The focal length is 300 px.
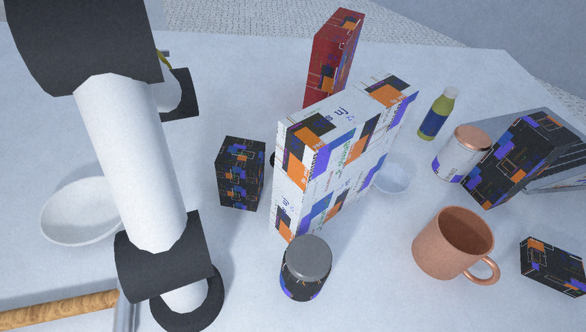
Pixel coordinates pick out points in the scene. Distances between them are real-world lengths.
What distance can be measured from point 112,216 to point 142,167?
0.33 m

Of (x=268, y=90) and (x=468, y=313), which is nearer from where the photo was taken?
(x=468, y=313)

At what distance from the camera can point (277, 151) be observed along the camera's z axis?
0.37m

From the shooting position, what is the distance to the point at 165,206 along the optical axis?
28.2 cm

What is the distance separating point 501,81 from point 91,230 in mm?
1182

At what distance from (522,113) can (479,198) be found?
40.1cm

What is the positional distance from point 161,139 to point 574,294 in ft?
2.25

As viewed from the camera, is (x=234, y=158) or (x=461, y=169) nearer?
(x=234, y=158)

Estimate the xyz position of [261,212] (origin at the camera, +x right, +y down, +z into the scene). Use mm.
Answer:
(-59, 87, 557)

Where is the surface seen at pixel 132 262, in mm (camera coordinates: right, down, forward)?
(-153, 92, 284)

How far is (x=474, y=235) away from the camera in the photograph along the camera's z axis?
0.50 metres

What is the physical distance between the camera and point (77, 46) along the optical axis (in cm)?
20.6

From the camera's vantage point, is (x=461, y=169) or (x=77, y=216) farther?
(x=461, y=169)

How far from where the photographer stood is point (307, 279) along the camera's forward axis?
1.280 feet

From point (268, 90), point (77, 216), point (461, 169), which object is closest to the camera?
point (77, 216)

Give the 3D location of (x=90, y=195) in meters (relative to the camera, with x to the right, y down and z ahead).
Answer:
(-0.362, 0.053, 0.533)

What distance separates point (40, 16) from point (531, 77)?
127.7cm

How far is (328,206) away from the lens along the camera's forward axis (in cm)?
47.3

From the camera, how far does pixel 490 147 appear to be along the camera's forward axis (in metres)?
0.58

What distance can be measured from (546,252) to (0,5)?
5.852 feet

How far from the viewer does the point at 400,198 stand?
0.61 m

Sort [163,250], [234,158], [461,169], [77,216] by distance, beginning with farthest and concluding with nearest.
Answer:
[461,169], [77,216], [234,158], [163,250]

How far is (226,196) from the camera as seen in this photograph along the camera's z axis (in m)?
0.53
